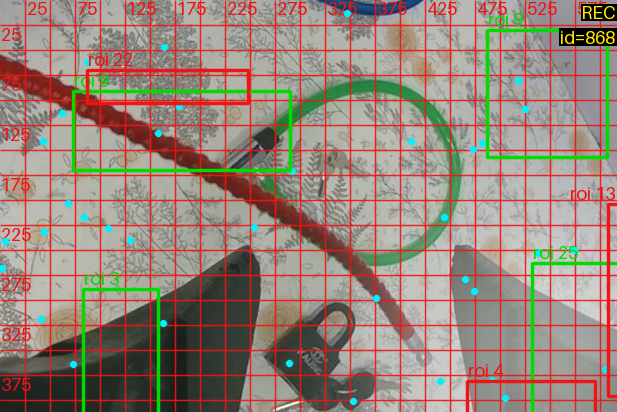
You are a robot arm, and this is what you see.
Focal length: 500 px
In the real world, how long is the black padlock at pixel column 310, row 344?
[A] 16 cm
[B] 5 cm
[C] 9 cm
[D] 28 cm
C
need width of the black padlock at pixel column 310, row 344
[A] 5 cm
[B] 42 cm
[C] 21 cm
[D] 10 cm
A
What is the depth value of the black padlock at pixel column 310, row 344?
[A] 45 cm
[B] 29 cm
A
